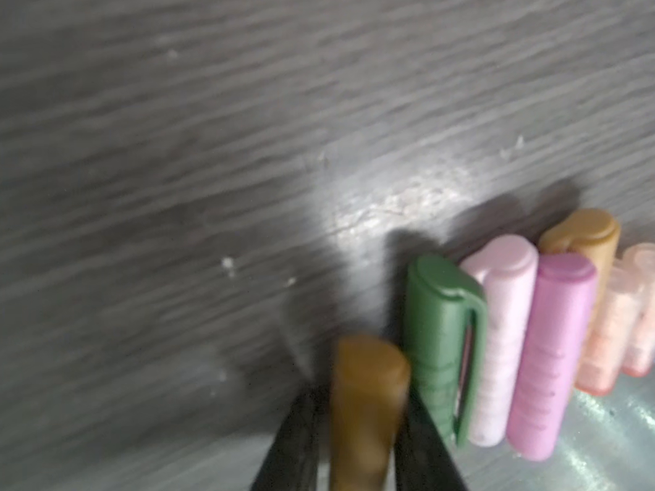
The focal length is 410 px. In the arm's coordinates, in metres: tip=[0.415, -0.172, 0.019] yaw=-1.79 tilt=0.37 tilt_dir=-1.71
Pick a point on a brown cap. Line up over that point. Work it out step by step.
Brown cap: at (365, 447)
Spot straight below the gripper: (350, 424)
Gap right in the picture ≈ 0.000 m
Gap up in the picture ≈ 0.005 m (as if seen from straight overhead; perspective puts the point's pixel below the landing spot)
Picture right, in the arm's axes = (cos(yaw), sin(yaw)) = (cos(-1.79), sin(-1.79)) = (-0.217, -0.976)
Picture up, in the arm's axes = (-sin(yaw), cos(yaw)) = (0.976, -0.217)
Move = gap right * picture right + gap up * picture up = 0.000 * (-0.217, -0.976) + 0.005 * (0.976, -0.217) = (0.005, -0.001) m
Target = tip + move = (0.415, -0.172) + (0.005, -0.001) = (0.420, -0.173) m
Distance to move = sqrt(0.005^2 + (-0.001)^2) = 0.005 m
Lined up before the move (within 0.02 m)? 0.005 < 0.02, so yes
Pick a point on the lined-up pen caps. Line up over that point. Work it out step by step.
Lined-up pen caps: at (553, 325)
Spot straight below the gripper: (350, 424)
Gap right in the picture ≈ 0.044 m
Gap up in the picture ≈ 0.021 m
Picture right, in the arm's axes = (cos(yaw), sin(yaw)) = (cos(-1.79), sin(-1.79)) = (-0.217, -0.976)
Picture up, in the arm's axes = (-sin(yaw), cos(yaw)) = (0.976, -0.217)
Move = gap right * picture right + gap up * picture up = 0.044 * (-0.217, -0.976) + 0.021 * (0.976, -0.217) = (0.011, -0.048) m
Target = tip + move = (0.415, -0.172) + (0.011, -0.048) = (0.426, -0.220) m
Distance to move = sqrt(0.011^2 + (-0.048)^2) = 0.049 m
Lined up before the move (within 0.02 m)? 0.049 >= 0.02, so no
